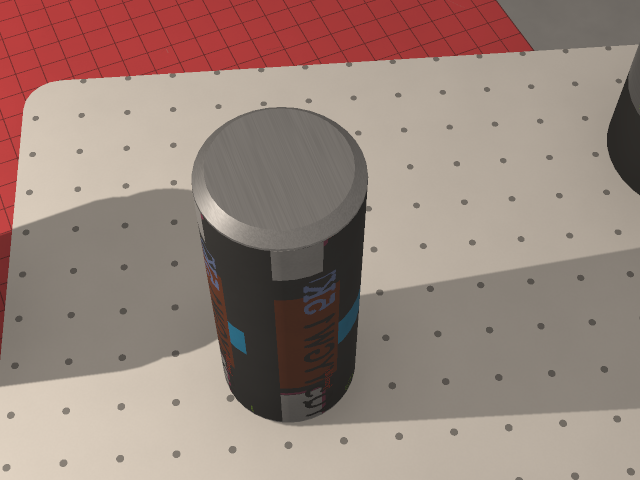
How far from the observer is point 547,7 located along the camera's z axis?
1383 millimetres

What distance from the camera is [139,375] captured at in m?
0.416

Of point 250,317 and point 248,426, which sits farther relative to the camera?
point 248,426

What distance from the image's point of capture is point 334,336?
1.159 feet

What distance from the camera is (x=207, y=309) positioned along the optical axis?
0.432 meters

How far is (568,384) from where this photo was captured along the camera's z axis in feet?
1.358

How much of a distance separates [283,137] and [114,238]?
0.163 m

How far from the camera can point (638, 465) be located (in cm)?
39.6

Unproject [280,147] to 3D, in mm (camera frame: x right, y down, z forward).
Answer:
(-12, -28, 310)

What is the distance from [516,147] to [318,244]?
209 mm

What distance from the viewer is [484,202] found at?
1.517 feet

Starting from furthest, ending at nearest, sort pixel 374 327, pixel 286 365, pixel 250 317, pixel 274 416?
pixel 374 327 > pixel 274 416 > pixel 286 365 > pixel 250 317

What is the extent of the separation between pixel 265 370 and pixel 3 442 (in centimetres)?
11.5

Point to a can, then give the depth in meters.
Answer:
(283, 256), 0.298 meters

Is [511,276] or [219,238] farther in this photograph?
[511,276]

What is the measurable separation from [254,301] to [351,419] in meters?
0.103

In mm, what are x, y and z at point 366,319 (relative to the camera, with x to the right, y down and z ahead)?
(19, 33, 430)

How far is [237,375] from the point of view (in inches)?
15.03
